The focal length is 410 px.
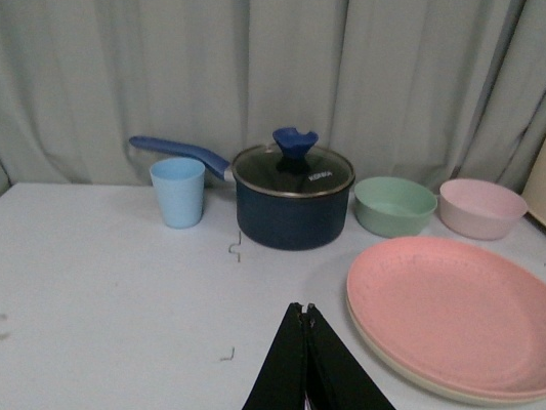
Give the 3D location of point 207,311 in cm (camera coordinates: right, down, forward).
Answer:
(-7.3, 11.8, 44.8)

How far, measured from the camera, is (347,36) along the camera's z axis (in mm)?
543

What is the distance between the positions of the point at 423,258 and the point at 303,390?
1.610ft

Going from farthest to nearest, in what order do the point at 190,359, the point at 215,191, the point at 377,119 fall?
the point at 215,191, the point at 377,119, the point at 190,359

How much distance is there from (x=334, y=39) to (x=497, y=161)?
33.2 centimetres

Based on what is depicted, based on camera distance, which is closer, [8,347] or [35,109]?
[8,347]

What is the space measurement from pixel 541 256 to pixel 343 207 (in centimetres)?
28.1

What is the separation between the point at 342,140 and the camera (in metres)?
0.635

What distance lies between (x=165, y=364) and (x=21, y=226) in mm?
351

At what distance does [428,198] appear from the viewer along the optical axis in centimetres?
61.8

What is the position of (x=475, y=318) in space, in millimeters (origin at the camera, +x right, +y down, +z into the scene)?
(221, 123, 447)

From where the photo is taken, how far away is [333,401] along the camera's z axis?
6.9 cm

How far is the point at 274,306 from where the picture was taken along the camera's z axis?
456 mm

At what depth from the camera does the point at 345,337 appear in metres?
0.421

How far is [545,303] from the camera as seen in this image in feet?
1.439

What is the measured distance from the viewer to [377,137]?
0.635m

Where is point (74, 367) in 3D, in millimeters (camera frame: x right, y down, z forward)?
(-191, 156, 378)

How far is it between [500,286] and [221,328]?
0.327m

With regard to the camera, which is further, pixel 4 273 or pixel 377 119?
pixel 377 119

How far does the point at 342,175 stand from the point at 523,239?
0.293 m

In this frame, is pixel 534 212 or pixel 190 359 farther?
pixel 534 212

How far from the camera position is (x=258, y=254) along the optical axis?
542 mm

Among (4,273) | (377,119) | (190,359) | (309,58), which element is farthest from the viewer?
(377,119)
